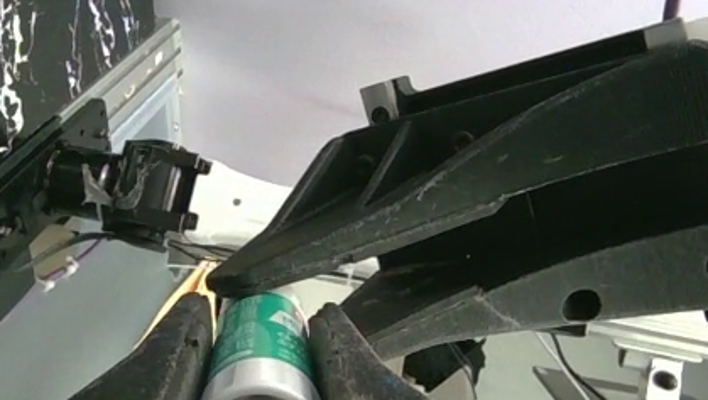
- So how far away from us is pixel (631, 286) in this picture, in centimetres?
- 17.8 centimetres
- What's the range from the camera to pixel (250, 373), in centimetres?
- 10.3 centimetres
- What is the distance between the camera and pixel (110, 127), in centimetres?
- 72.7 centimetres
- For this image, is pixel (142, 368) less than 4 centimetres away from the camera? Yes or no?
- no
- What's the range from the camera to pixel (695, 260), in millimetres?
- 176 millimetres
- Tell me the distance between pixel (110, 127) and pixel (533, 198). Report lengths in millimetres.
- 618 millimetres
